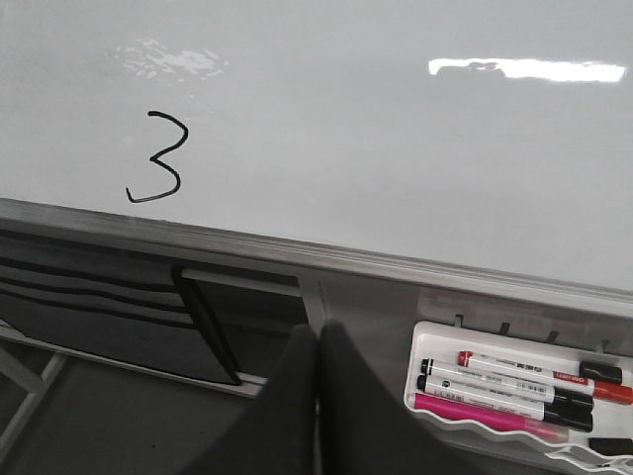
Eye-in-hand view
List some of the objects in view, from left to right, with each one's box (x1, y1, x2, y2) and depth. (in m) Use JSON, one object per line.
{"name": "black chair", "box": [0, 233, 239, 384], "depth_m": 0.586}
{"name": "white plastic tray", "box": [404, 322, 633, 475], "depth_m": 0.457}
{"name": "pink marker", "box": [409, 393, 569, 443], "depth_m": 0.421}
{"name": "black marker", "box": [417, 375, 592, 432], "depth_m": 0.412}
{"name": "black marker", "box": [420, 359, 593, 411], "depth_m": 0.423}
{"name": "red marker", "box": [458, 351, 633, 405], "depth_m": 0.415}

